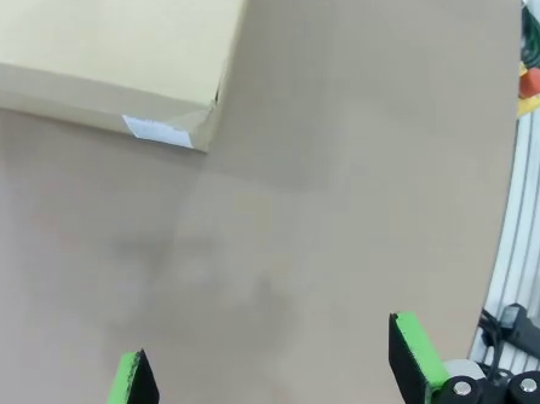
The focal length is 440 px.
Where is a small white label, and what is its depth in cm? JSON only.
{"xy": [143, 128], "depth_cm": 34.6}
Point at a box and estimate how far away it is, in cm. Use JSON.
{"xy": [95, 13], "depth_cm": 27.2}
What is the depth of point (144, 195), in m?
0.380
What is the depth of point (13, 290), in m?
0.356
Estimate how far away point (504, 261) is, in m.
0.549
